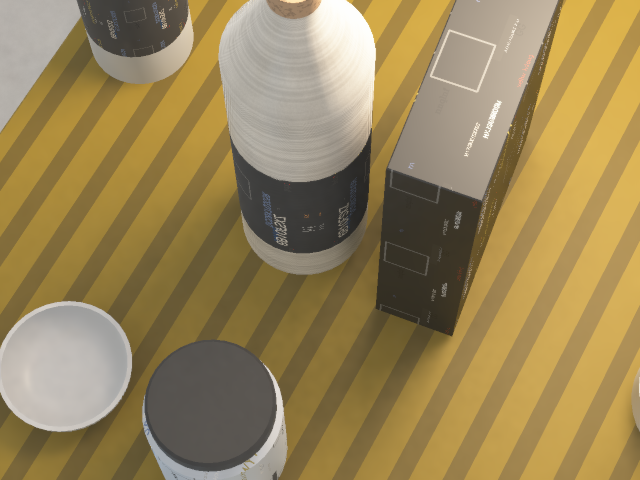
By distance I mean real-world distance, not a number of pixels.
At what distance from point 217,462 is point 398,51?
374 millimetres

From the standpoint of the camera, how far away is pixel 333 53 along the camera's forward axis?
0.802 m

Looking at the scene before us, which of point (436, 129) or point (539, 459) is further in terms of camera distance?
point (539, 459)

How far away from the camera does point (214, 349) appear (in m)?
0.896

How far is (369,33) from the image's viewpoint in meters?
0.838

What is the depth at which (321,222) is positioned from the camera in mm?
955

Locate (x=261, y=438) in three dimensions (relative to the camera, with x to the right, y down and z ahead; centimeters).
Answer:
(-3.4, 11.6, 87.6)

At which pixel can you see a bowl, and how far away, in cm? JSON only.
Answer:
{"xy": [64, 366], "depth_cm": 100.9}

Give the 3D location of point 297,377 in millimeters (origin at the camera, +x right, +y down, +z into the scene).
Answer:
(-15, 93, 1008)

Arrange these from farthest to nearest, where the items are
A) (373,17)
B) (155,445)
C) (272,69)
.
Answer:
1. (373,17)
2. (155,445)
3. (272,69)

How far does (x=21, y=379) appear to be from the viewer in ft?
3.286

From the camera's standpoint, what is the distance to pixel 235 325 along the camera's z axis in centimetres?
102.3

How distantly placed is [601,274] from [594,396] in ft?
0.289

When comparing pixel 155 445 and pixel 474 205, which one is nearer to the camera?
pixel 474 205

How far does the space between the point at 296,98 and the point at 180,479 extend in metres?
0.252

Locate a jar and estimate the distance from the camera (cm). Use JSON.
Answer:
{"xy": [215, 415], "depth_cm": 88.1}

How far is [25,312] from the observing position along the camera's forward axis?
1.028 m

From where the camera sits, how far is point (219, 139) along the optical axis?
1.077 meters

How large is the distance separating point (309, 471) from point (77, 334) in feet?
0.601
